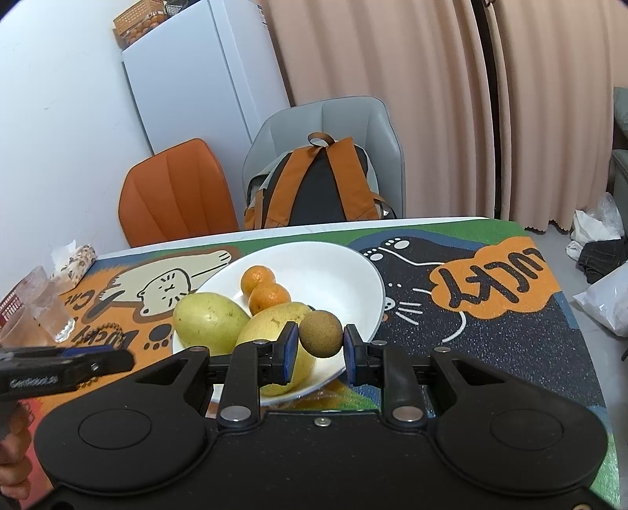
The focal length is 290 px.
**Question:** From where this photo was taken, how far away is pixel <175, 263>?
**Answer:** 47.6cm

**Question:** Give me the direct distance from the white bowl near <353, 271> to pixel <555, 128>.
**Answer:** 153.4cm

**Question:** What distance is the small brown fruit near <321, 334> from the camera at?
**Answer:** 12.9cm

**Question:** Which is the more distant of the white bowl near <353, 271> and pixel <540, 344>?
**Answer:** The white bowl near <353, 271>

